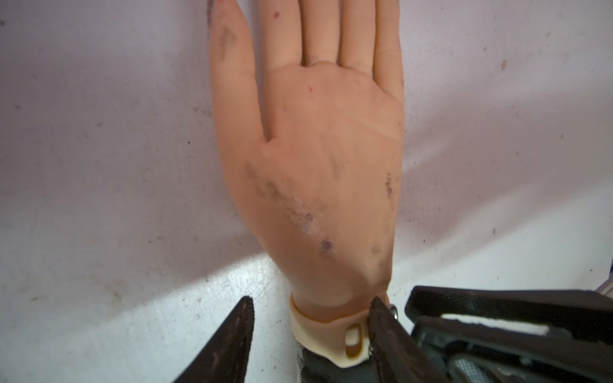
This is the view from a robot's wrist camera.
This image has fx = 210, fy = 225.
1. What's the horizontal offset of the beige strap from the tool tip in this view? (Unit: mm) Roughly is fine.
Right: 17 millimeters.
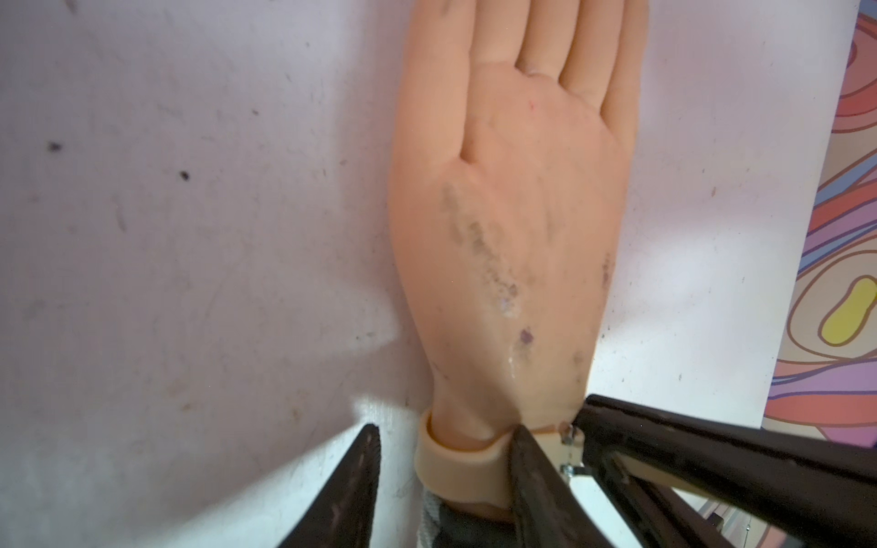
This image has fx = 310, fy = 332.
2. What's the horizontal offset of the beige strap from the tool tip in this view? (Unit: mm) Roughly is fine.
Right: 9 millimeters.
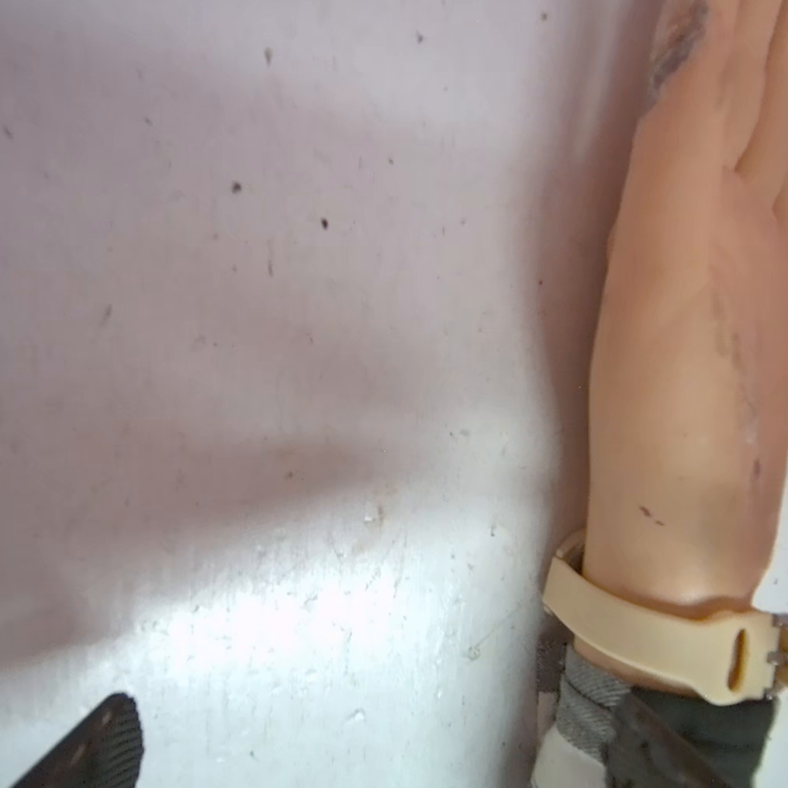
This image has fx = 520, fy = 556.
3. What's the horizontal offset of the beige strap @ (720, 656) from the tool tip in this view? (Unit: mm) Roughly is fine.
Right: 88 millimeters.
